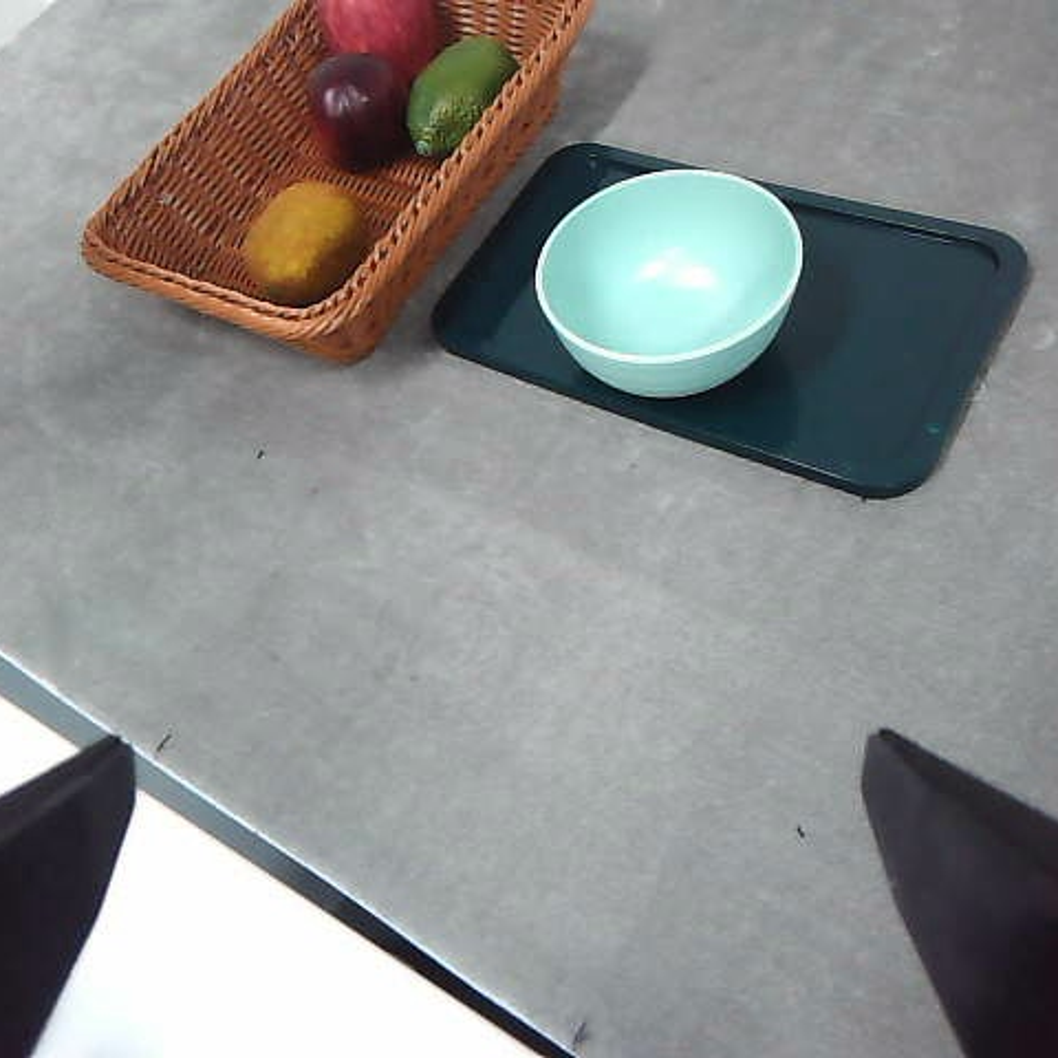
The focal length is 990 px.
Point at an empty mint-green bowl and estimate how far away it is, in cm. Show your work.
Location: (668, 274)
Edge pixels: (582, 366), (761, 187)
Span in pixels = sqrt((761 - 582)**2 + (366 - 187)**2) = 253 px
Real span ~ 12.2 cm
Distance from the camera = focal length * real span / span in pixels = 990 * 12.2 / 253 = 47.7 cm
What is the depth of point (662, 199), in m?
0.493
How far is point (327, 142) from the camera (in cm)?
58.6
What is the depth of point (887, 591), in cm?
41.0
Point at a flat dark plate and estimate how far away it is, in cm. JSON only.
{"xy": [900, 331], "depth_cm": 47.2}
